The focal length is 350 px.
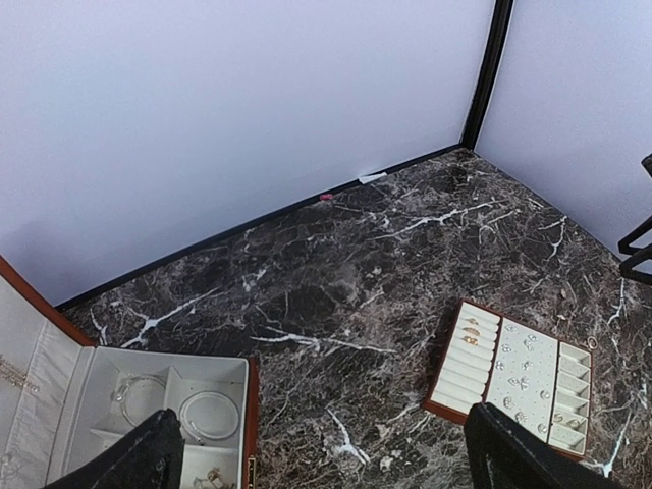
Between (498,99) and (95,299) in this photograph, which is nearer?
(95,299)

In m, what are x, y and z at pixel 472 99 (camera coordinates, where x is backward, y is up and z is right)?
(-0.739, 0.355, 0.374)

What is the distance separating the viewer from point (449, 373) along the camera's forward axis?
34.8 centimetres

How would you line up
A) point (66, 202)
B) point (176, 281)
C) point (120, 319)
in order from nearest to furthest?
point (66, 202) → point (120, 319) → point (176, 281)

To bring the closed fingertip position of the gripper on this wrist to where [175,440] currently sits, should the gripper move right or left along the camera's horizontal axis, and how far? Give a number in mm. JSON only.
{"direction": "left", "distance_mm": 45}

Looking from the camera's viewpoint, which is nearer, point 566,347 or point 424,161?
point 566,347

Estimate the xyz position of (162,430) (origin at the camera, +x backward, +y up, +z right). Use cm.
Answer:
(-8.0, -5.0, -4.2)

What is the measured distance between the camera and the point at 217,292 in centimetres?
43.9

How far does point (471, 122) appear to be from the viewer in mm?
780

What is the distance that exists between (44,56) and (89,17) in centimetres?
6.0

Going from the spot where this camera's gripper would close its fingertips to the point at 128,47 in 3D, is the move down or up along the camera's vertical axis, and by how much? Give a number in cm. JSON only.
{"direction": "up", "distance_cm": 26.8}

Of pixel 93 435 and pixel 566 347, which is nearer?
pixel 93 435

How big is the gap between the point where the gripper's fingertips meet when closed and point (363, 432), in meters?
0.27

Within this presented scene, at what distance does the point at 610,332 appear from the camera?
0.40m

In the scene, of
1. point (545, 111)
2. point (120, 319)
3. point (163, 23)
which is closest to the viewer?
point (163, 23)

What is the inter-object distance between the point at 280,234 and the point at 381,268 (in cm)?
15.7

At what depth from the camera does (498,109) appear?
2.368 feet

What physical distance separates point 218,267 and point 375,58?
0.41 metres

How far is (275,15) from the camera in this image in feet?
1.22

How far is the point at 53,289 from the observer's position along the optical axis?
39.6cm

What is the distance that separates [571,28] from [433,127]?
0.39 metres

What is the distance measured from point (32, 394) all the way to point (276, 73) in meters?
0.47

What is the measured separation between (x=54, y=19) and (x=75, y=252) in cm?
29.5

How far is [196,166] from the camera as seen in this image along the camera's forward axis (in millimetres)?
445

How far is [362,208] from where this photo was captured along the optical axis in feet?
1.89

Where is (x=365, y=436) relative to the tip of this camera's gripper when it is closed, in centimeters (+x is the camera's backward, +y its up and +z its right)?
(-22.6, -14.0, 4.6)

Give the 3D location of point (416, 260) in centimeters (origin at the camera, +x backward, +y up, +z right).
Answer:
(-49.8, -2.1, 14.4)
